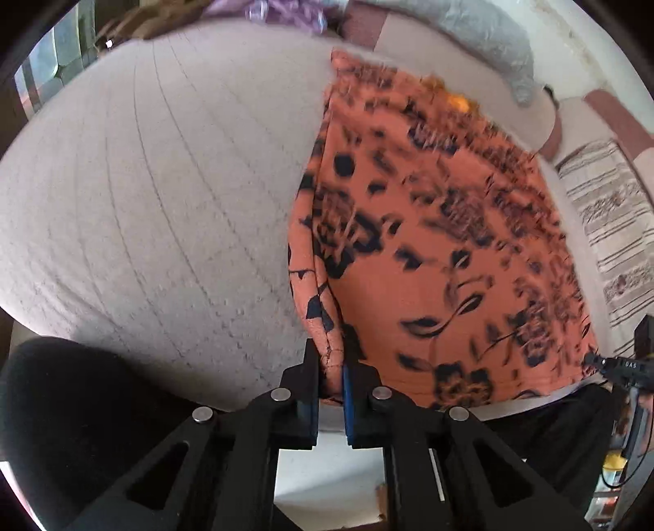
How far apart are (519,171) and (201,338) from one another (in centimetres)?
46.8

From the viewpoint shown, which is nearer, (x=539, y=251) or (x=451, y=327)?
(x=451, y=327)

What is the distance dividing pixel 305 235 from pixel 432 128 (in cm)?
23.2

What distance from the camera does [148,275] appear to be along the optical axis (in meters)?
0.12

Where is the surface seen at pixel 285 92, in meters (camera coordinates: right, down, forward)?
(-0.040, -0.191, 0.204)

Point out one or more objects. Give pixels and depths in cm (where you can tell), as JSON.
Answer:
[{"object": "grey pillow", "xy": [469, 36]}, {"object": "striped cloth", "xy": [604, 228]}, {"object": "pale quilted bed", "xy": [163, 204], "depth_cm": 13.0}]

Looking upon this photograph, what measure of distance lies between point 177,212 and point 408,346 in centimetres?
15.8

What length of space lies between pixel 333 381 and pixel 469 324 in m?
0.11

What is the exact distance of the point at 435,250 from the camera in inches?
6.50

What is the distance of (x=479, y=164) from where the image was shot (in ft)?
0.76

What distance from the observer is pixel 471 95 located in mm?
441

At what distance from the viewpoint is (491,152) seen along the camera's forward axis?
271mm

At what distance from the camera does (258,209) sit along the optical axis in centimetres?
14.7

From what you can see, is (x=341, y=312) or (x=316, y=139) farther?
(x=316, y=139)

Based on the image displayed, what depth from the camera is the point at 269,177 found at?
0.16m

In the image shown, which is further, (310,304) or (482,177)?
(482,177)

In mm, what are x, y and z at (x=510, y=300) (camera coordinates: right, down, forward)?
(152, 18, 164)

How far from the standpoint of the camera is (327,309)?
10.7 cm
